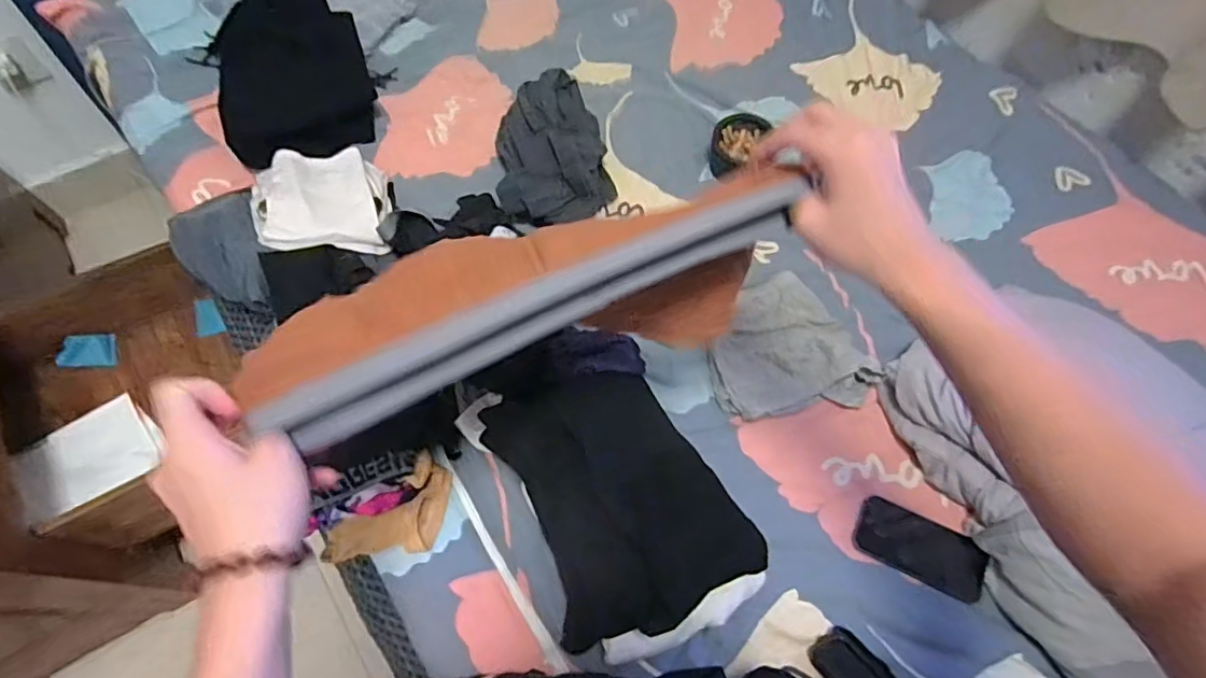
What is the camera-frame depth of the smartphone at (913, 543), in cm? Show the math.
Opposite edges: (857, 518), (984, 578)
Actual span across the line of sight ≈ 16.5 cm
Apparent span = sqrt((984 - 857)^2 + (578 - 518)^2) = 140 px
Focal length ≈ 600 px
Distance = focal length * actual span / apparent span = 600 * 16.5 / 140 = 70.7 cm
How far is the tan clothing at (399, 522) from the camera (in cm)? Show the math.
Opposite edges: (330, 564), (445, 467)
Actual span across the line of sight ≈ 17.4 cm
Apparent span = sqrt((445 - 330)^2 + (564 - 467)^2) = 150 px
Distance = focal length * actual span / apparent span = 600 * 17.4 / 150 = 69.6 cm
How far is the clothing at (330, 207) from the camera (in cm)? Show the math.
Opposite edges: (250, 201), (391, 201)
Actual span across the line of sight ≈ 19.6 cm
Apparent span = 391 - 250 = 141 px
Distance = focal length * actual span / apparent span = 600 * 19.6 / 141 = 83.4 cm
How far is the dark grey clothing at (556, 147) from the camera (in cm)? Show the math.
Opposite edges: (556, 67), (556, 224)
Actual span across the line of sight ≈ 23.9 cm
Apparent span = 224 - 67 = 157 px
Distance = focal length * actual span / apparent span = 600 * 23.9 / 157 = 91.3 cm
